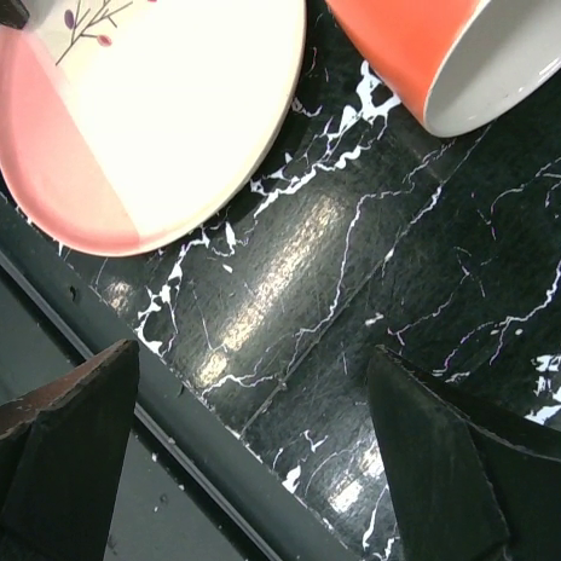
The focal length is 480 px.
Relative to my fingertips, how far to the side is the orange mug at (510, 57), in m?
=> 0.101 m to the right, roughly.
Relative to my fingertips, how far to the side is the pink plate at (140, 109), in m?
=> 0.060 m to the left, roughly.
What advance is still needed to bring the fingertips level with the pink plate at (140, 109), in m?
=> Around 0.164 m forward.
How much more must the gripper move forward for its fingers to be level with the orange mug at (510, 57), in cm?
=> Approx. 10.4 cm.
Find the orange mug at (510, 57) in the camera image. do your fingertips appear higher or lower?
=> In the camera image, the fingertips appear lower than the orange mug at (510, 57).
